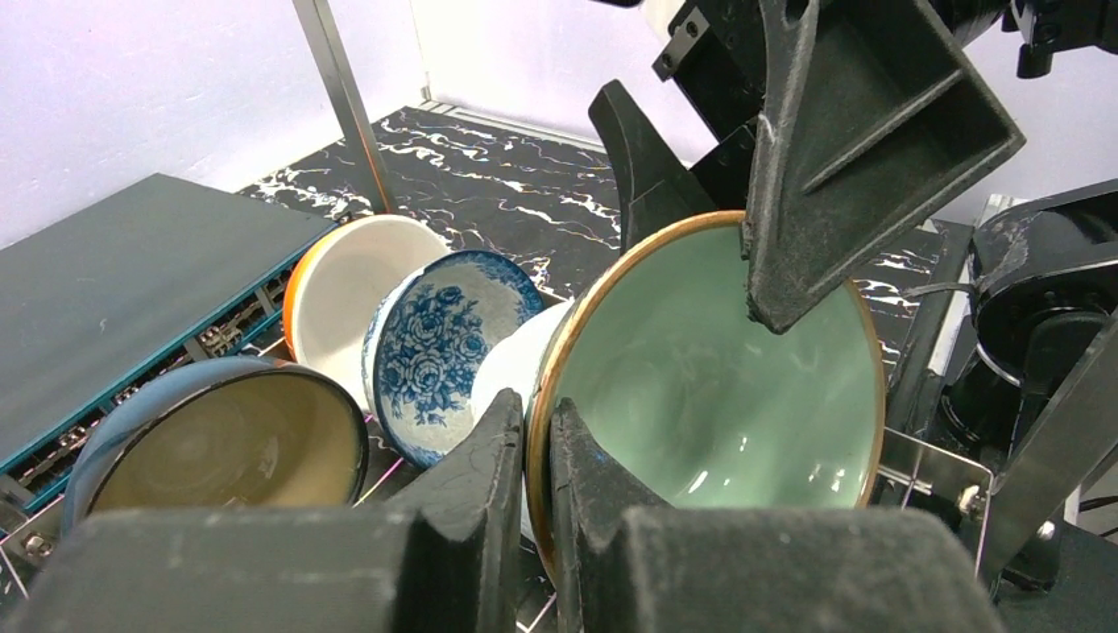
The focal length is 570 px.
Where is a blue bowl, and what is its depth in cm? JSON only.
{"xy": [455, 309], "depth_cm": 34.4}
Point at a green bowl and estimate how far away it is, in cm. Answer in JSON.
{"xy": [735, 412], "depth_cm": 18.6}
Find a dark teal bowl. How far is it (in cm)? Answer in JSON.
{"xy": [239, 434], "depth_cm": 30.6}
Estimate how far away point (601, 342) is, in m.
0.163
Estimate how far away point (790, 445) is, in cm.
18.1
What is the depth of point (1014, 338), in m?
0.277
